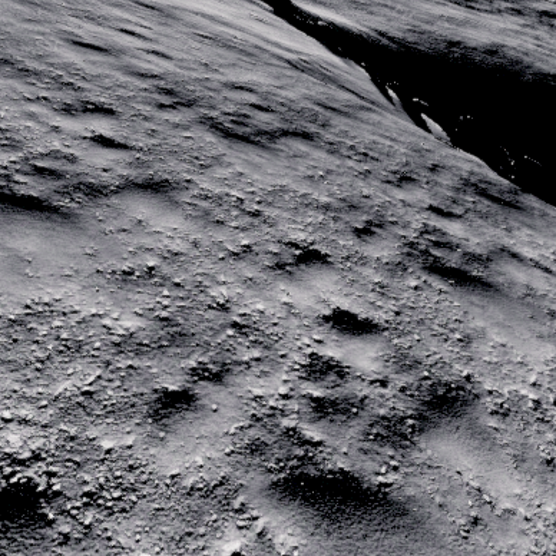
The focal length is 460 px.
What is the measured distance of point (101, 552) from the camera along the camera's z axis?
288 cm

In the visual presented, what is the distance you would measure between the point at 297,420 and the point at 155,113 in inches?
222

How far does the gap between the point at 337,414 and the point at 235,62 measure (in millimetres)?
9807

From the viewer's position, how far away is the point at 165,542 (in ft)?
10.1

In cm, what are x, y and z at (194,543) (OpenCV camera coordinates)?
(-55, 165, 313)

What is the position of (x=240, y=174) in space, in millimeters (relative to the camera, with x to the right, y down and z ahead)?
(-600, -1623, 6867)

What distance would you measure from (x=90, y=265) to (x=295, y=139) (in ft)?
17.8

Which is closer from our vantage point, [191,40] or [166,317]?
[166,317]

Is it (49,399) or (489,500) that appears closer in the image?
(49,399)

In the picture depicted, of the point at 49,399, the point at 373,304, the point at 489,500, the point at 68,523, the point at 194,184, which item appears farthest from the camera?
the point at 194,184

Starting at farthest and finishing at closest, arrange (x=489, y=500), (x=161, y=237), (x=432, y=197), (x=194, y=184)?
(x=432, y=197), (x=194, y=184), (x=161, y=237), (x=489, y=500)

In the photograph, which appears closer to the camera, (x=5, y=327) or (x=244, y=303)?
(x=5, y=327)

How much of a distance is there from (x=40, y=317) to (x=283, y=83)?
30.6 ft

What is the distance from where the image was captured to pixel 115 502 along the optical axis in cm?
309

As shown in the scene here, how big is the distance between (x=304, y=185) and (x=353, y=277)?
6.90 ft

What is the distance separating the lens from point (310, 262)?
5832mm

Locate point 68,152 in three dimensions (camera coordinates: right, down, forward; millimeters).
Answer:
(-2789, -1667, 5633)

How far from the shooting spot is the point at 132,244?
4.85 metres

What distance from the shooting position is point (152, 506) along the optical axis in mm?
3174

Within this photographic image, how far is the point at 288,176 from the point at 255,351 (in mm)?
3759

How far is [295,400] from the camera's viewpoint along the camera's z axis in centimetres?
424

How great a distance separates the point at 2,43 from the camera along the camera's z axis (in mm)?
7313

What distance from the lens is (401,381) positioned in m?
4.92
